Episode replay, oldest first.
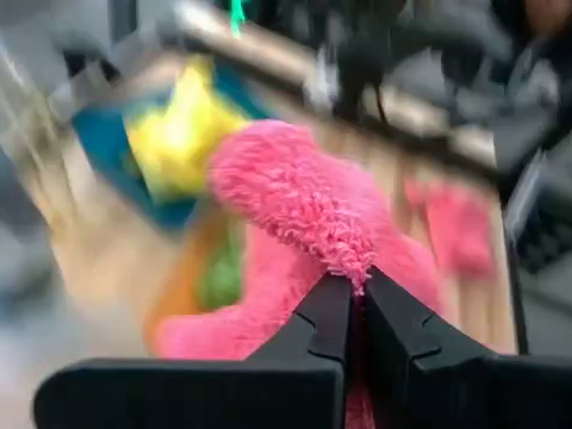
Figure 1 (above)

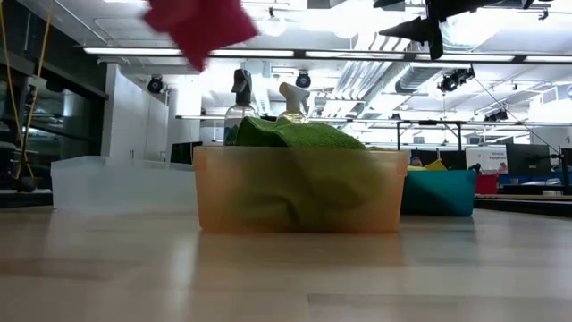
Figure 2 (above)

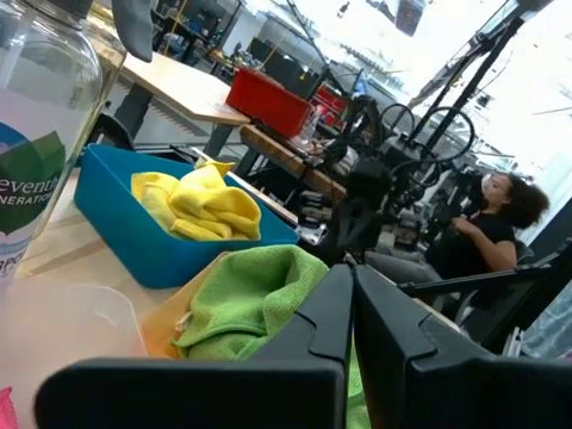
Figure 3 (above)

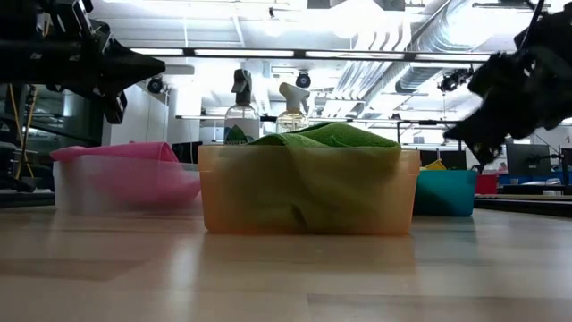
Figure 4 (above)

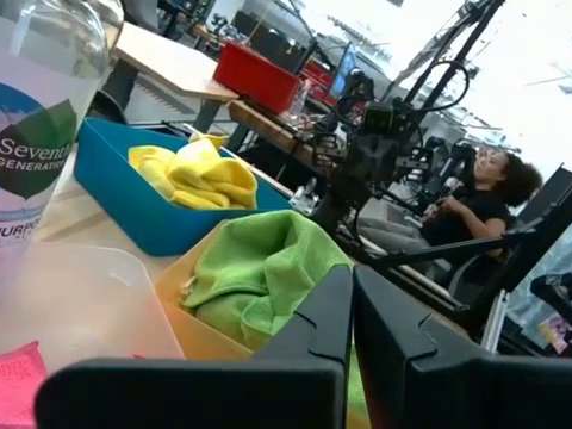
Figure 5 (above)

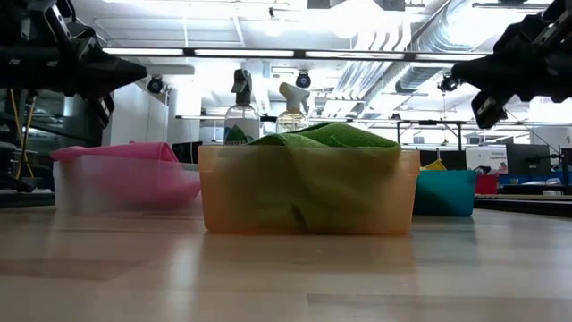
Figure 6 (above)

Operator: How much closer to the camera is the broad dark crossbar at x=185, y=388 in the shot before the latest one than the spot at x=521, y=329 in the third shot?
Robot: 26.1 inches
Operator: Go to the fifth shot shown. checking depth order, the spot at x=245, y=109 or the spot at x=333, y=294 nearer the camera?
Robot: the spot at x=333, y=294
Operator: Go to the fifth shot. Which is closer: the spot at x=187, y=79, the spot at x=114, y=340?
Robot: the spot at x=114, y=340
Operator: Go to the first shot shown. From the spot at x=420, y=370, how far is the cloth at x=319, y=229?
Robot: 2.1 inches
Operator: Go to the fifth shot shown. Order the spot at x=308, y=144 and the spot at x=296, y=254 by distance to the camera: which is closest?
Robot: the spot at x=296, y=254
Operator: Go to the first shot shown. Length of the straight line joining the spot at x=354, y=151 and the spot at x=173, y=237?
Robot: 15.0 inches
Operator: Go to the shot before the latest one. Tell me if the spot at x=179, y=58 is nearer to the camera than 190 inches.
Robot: yep
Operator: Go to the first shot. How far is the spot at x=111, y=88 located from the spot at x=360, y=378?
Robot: 27.4 inches
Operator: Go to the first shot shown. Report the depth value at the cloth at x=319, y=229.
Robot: 4.1 inches
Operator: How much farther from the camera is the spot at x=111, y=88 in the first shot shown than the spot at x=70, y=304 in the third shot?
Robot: 15.4 inches
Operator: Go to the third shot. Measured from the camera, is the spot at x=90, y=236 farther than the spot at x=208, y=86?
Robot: nope
